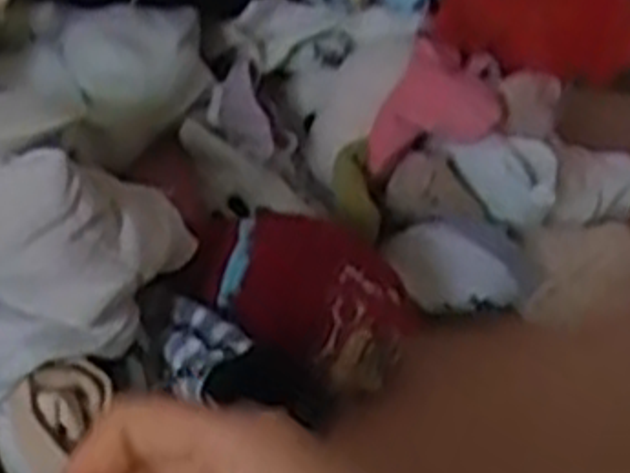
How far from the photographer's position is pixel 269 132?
1.760 ft

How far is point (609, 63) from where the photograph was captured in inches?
28.71

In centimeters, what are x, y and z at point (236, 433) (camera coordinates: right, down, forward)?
(-2.1, 5.4, 33.0)

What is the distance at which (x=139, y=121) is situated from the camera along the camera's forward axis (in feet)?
1.728

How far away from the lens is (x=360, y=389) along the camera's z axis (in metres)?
0.492

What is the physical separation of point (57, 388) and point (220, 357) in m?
0.070

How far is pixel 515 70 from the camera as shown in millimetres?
634

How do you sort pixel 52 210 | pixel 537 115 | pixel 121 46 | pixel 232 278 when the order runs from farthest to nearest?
pixel 537 115 → pixel 121 46 → pixel 232 278 → pixel 52 210

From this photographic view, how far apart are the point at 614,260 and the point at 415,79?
4.81 inches

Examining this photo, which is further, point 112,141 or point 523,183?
point 523,183

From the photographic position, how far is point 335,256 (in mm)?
474

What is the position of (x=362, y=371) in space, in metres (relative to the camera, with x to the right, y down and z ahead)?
(0.019, 0.053, 0.483)

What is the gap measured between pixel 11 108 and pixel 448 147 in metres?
0.222

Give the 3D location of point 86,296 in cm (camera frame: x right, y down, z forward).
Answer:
(-7.7, 2.0, 40.6)

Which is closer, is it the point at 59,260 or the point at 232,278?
the point at 59,260

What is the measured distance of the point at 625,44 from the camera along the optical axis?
698mm

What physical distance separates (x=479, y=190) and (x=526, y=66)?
90 mm

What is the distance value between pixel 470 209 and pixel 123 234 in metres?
0.208

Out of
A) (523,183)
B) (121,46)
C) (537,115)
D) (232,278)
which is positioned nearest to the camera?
(232,278)

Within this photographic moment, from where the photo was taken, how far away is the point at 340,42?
597 mm

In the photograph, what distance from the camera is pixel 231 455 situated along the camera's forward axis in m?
0.328

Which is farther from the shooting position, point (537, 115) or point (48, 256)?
point (537, 115)
